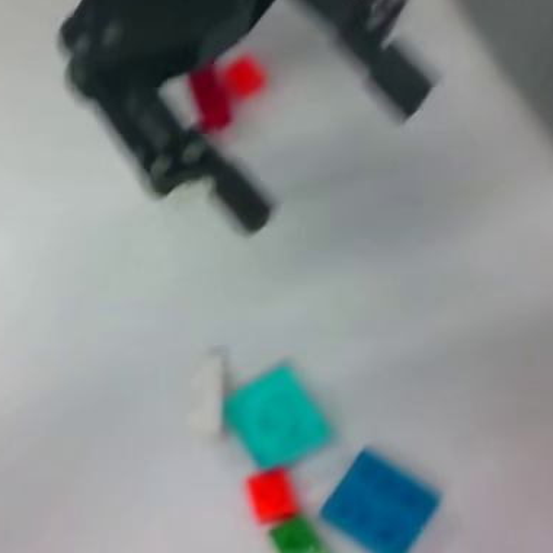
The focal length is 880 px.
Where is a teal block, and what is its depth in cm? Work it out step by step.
Pixel: (275, 416)
Endpoints: (249, 383), (300, 457)
Span in pixels = √((300 − 249)² + (457 − 383)²) = 90 px
Actual span ≈ 3.5 cm
Depth = focal length × actual span ÷ span in pixels = 880 × 3.5 ÷ 90 = 34.2 cm
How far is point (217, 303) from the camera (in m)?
0.376
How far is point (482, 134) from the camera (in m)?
0.388
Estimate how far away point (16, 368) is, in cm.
38.3
